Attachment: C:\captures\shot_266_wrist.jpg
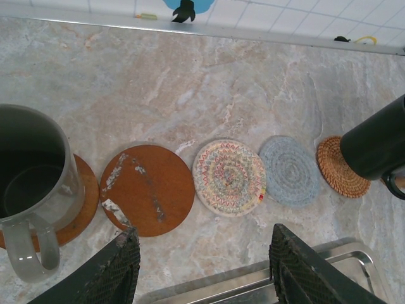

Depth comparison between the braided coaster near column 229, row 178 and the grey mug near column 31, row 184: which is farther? the braided coaster
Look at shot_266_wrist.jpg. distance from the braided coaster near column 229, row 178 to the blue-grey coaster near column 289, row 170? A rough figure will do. roughly 10 centimeters
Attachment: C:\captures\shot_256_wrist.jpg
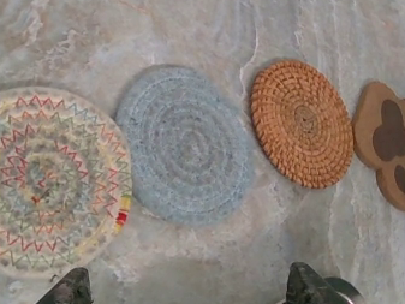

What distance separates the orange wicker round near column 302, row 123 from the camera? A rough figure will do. roughly 38 centimeters
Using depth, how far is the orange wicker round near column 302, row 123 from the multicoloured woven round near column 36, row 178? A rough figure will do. roughly 21 centimeters
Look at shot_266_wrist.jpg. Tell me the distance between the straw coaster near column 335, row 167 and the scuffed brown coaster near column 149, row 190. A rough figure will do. roughly 30 centimeters
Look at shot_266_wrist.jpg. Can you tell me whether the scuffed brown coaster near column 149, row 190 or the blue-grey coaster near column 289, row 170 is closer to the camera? the scuffed brown coaster
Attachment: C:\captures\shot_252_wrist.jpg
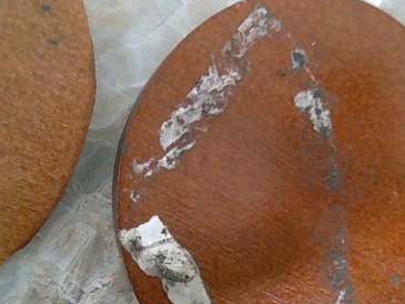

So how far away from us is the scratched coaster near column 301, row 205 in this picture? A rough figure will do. roughly 11 centimeters
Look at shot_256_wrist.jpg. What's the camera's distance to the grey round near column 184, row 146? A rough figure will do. roughly 31 centimeters
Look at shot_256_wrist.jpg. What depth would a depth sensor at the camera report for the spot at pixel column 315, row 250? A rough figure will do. roughly 36 centimeters
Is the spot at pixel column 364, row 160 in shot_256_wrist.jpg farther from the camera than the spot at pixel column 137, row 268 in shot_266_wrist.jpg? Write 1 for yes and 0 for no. 1
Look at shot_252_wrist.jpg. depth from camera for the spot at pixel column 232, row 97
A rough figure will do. roughly 10 centimeters
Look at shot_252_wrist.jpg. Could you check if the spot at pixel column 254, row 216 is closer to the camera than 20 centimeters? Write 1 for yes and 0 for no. 1
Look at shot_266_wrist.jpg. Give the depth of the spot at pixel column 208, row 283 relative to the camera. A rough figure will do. roughly 28 centimeters
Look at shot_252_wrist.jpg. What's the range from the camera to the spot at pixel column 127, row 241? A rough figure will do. roughly 10 centimeters
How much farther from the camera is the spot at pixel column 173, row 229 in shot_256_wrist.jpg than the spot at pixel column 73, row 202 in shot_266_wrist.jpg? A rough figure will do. 8 centimeters
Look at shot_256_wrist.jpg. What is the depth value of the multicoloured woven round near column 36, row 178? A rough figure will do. roughly 26 centimeters
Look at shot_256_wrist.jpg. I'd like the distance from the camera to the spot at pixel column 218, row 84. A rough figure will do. roughly 35 centimeters
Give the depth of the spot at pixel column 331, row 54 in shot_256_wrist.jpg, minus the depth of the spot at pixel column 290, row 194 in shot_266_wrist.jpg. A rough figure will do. 8 centimeters
